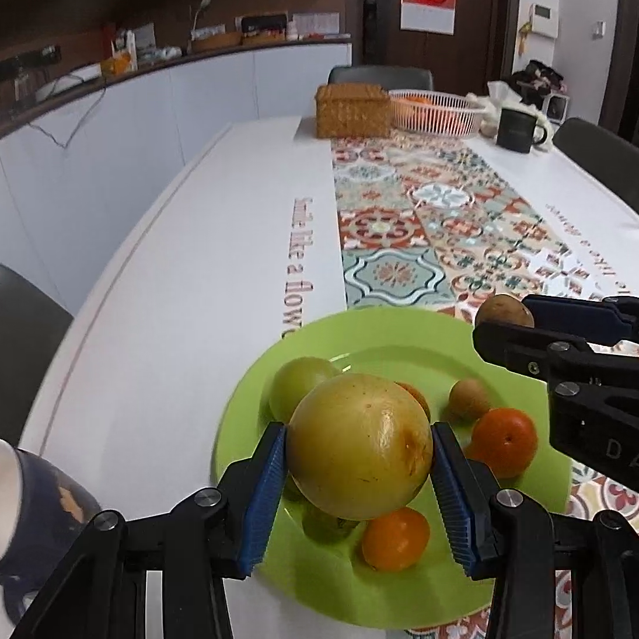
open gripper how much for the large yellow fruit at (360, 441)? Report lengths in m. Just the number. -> 0.044
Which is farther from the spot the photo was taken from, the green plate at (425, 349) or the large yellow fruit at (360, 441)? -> green plate
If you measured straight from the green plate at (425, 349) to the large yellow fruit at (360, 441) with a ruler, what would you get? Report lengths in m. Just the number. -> 0.176
